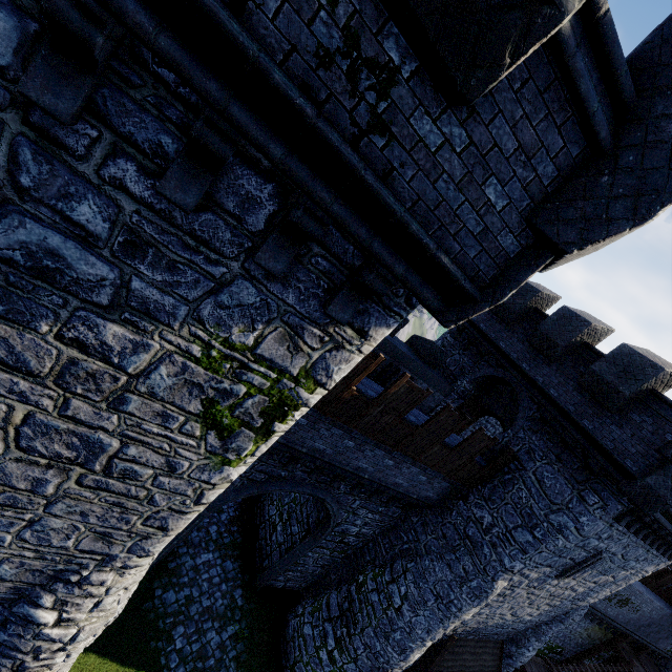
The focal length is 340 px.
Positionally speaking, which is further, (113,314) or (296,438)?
(296,438)

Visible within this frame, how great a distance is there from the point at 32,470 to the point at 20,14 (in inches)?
196

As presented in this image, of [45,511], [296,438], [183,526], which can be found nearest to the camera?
[45,511]

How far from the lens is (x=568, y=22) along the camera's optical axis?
254 cm

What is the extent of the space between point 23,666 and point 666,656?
3766 cm

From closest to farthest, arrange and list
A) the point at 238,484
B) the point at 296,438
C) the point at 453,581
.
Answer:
the point at 296,438 < the point at 238,484 < the point at 453,581

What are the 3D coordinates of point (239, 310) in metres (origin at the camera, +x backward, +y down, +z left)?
(-3.86, -0.30, 1.10)

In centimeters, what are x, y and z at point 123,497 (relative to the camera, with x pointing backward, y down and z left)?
(-518, 248, 328)

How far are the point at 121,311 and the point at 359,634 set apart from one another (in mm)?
14666

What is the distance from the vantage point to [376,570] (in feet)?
44.0

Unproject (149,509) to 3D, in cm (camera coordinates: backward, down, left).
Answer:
(-547, 283, 303)

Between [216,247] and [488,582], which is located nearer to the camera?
[216,247]

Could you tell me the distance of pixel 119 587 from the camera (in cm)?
648

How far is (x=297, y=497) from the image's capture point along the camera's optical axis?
15727 mm

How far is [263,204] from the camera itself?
129 inches

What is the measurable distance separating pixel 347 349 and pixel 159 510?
4218 millimetres

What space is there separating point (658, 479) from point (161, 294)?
12351 mm

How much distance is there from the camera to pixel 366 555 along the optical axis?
14438mm

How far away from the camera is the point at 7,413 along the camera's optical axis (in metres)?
3.97

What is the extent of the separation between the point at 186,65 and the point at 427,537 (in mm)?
15069

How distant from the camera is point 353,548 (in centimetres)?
1485

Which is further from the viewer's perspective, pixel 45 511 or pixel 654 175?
pixel 45 511

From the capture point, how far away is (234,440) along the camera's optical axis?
500 cm
